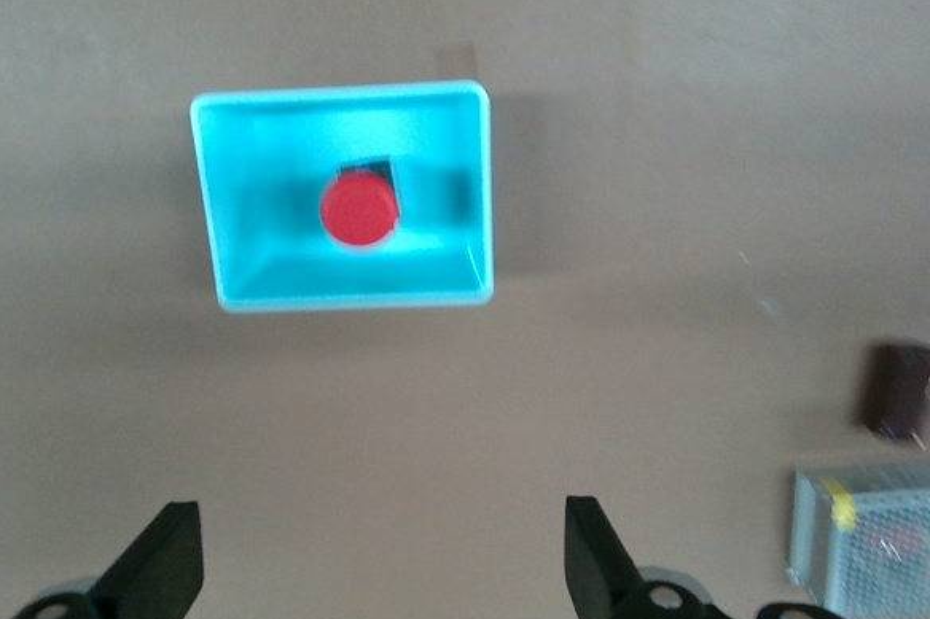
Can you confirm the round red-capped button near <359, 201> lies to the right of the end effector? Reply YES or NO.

NO

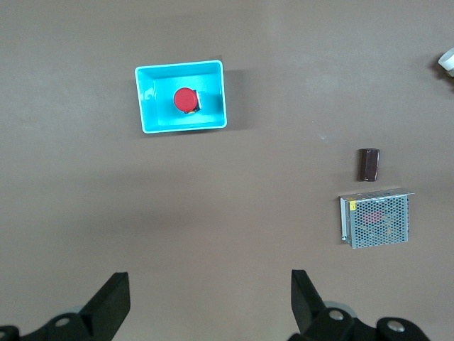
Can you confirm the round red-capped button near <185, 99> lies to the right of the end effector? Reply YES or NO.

NO

